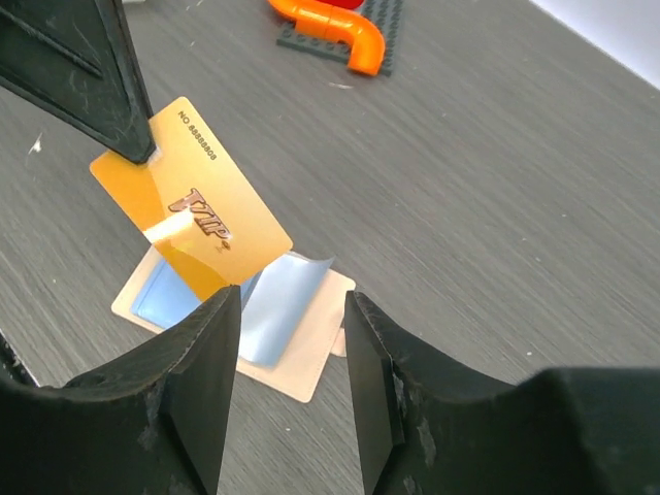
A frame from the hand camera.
Side offset from my fingertips to the orange-yellow credit card at pixel (187, 196)? Round it.

left: 2in

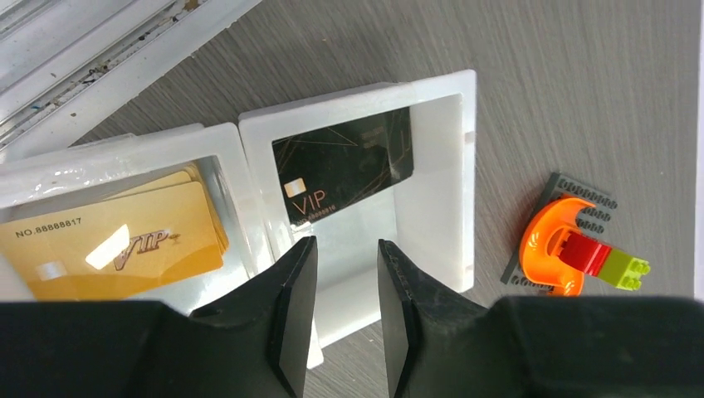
Side offset from my fingertips to the orange-yellow card at pixel (109, 249)? Round it.

left: 5in

